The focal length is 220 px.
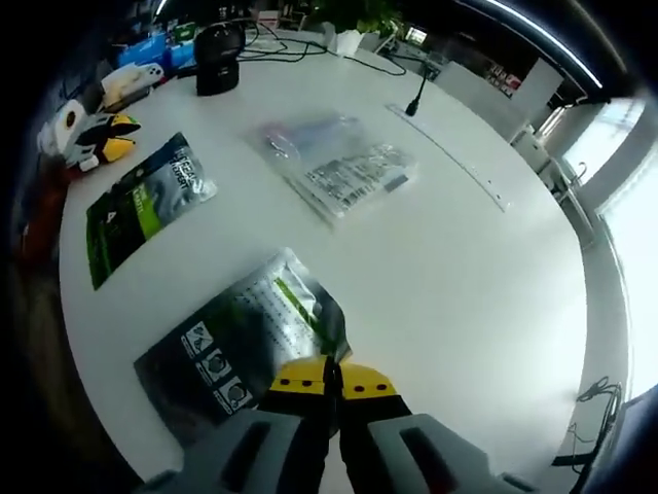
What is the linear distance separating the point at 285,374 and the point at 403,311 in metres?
0.11

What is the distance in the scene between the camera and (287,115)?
0.24m

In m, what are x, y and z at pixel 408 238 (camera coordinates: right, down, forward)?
(0.063, -0.014, 0.196)

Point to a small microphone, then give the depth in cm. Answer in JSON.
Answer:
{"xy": [412, 107], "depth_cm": 32.8}

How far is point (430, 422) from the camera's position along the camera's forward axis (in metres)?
0.05

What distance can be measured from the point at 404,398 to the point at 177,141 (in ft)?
1.09

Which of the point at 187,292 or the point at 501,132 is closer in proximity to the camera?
the point at 187,292

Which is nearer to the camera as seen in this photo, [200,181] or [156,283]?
[156,283]

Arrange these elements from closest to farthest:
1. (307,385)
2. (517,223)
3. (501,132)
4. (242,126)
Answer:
(307,385) → (242,126) → (517,223) → (501,132)

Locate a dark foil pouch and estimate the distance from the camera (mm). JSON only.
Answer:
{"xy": [231, 345], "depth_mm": 115}

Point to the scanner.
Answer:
(217, 57)

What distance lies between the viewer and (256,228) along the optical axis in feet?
0.53

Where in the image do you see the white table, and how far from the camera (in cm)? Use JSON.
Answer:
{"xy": [484, 278], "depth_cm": 20.1}

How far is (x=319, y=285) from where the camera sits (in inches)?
5.85

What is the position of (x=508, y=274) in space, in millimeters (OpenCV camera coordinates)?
(213, 26, 217)

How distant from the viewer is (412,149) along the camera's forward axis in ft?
0.91

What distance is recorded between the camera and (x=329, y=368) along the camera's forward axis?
0.09 metres

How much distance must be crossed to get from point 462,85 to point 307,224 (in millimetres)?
1036

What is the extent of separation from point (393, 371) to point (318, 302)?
74 mm

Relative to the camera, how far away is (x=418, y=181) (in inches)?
9.57

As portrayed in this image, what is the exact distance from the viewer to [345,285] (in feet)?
0.52
